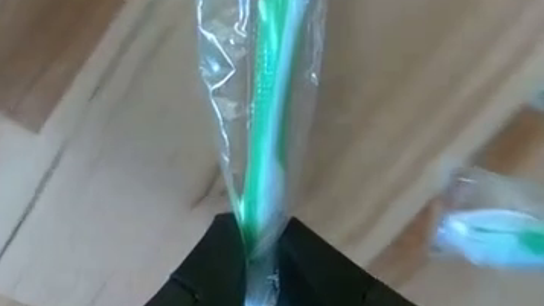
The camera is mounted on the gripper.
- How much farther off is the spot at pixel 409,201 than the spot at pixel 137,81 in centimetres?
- about 3.5 cm
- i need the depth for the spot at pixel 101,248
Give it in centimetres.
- about 10.9 cm
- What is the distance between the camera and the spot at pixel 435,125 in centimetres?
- about 12.1 cm
